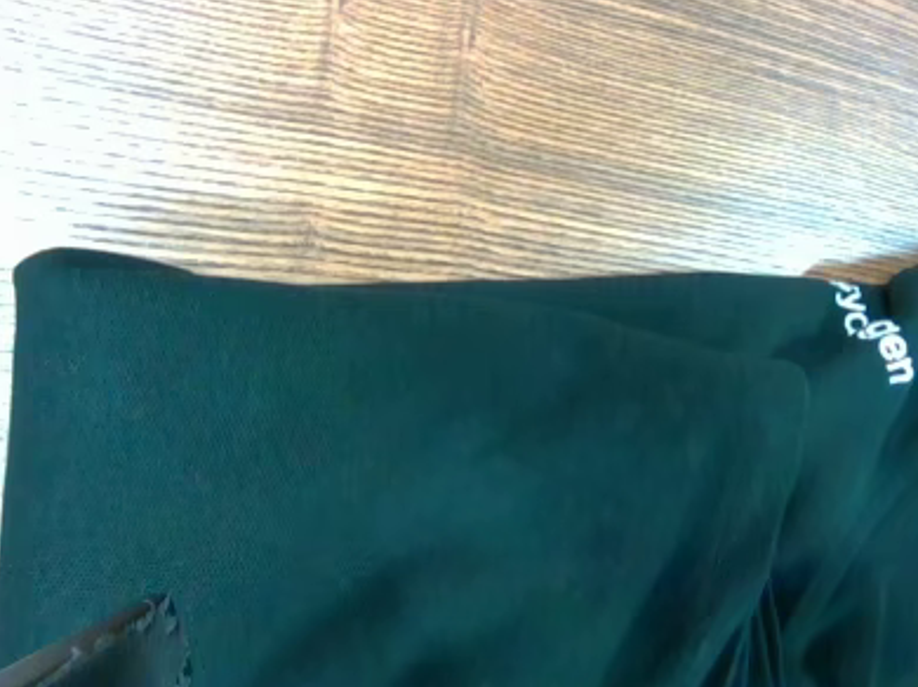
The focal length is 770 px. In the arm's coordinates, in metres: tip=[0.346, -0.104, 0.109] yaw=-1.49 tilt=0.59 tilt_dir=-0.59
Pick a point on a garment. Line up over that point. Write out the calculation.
Garment: pixel (556, 525)
Spot straight below the gripper: (396, 497)
Error right in the image ≈ 0.043 m
Error up in the image ≈ -0.011 m
Image right, in the arm's axes = (cos(yaw), sin(yaw)) = (cos(-1.49), sin(-1.49)) = (0.081, -0.997)
Image up, in the arm's axes = (-sin(yaw), cos(yaw)) = (0.997, 0.081)
Move = error right * image right + error up * image up = 0.043 * (0.081, -0.997) + (-0.011) * (0.997, 0.081) = (-0.007, -0.044) m
New position = tip + move = (0.346, -0.104) + (-0.007, -0.044) = (0.339, -0.148) m
Distance to move = sqrt((-0.007)^2 + (-0.044)^2) = 0.045 m
Lined up before moving (within 0.02 m)? 0.045 >= 0.02, so no
